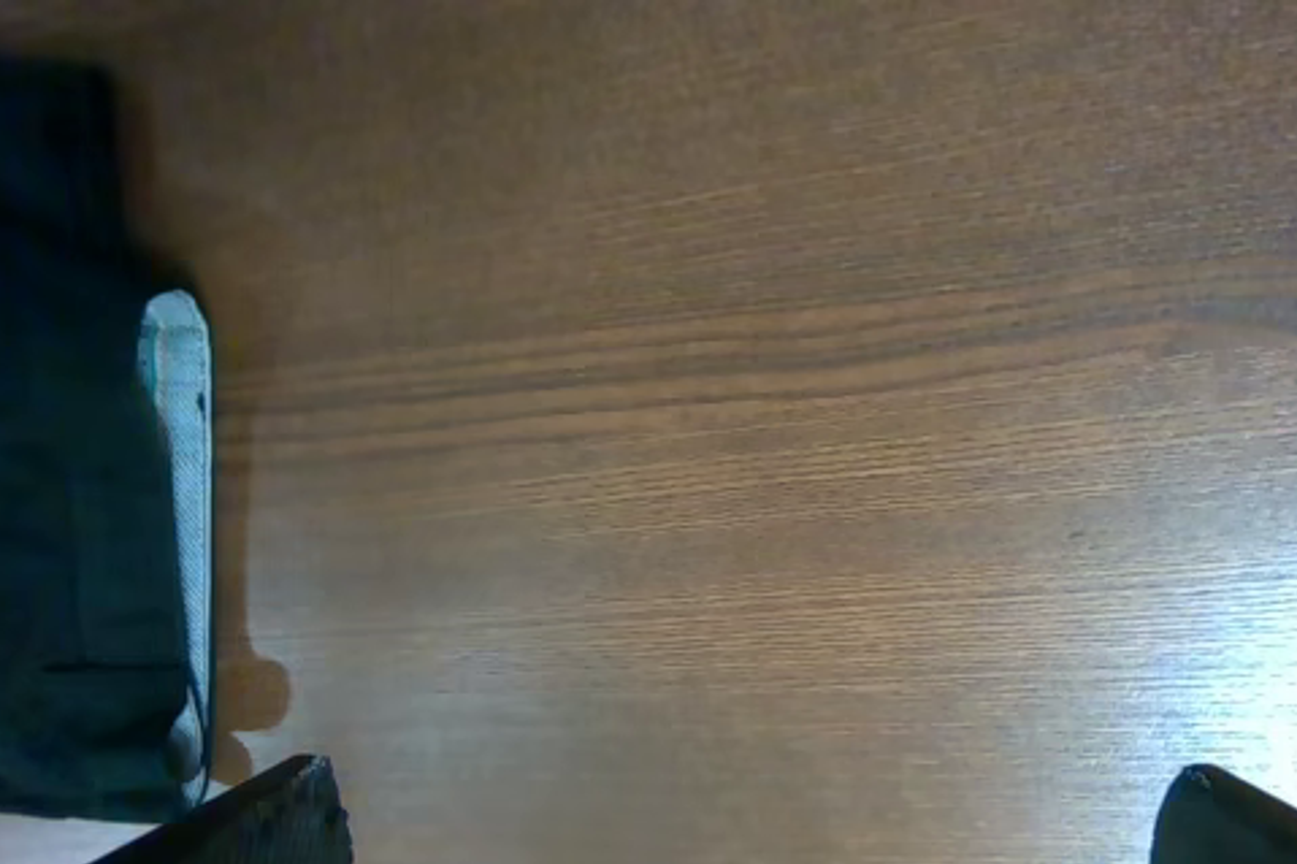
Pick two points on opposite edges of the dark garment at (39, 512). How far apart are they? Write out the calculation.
Real span ~ 29.9 cm
Endpoints: (39, 63), (39, 811)
Span in pixels = 811 - 63 = 748 px
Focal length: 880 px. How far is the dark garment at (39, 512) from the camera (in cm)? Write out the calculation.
Distance = focal length * real span / span in pixels = 880 * 29.9 / 748 = 35.2 cm
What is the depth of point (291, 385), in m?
0.331
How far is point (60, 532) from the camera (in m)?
0.340
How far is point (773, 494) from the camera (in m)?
0.301
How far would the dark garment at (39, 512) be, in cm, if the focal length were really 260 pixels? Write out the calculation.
Distance = focal length * real span / span in pixels = 260 * 29.9 / 748 = 10.4 cm
